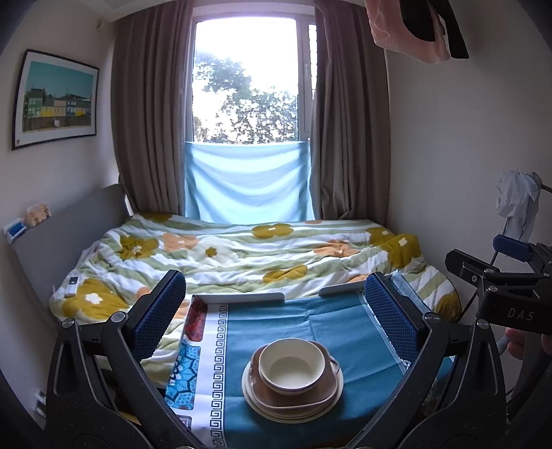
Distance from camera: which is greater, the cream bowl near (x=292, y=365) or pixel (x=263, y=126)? pixel (x=263, y=126)
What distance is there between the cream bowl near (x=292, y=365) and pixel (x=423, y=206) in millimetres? 1156 mm
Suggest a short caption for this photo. Gripper reaching toward stacked dishes in a bedroom
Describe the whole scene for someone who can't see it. A bedroom has a bed with floral bedding in front of a tall window with dark curtains. In the foreground, a stack of dishes sits on a blue cloth with a patterned border, between two black gripper fingers. A framed picture hangs on the left wall, and another black device is visible on the right.
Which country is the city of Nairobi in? Kenya
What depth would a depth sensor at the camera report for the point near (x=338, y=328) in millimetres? 454 mm
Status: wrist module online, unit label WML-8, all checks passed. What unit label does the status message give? WML-8
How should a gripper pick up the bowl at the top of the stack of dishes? Gently, by its rim
